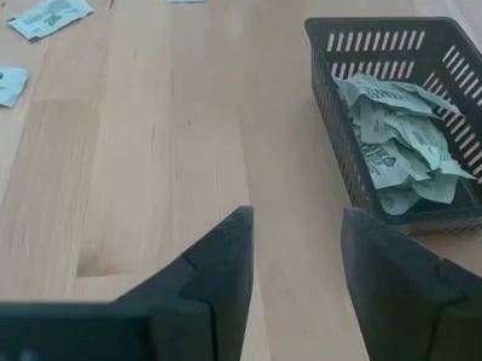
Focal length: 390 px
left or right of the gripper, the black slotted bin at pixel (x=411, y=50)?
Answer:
Right, no doubt.
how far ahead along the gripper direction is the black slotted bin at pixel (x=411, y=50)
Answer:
Looks like 8.1 inches.
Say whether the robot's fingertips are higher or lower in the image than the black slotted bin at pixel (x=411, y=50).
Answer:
In the image, the robot's fingertips appear lower than the black slotted bin at pixel (x=411, y=50).
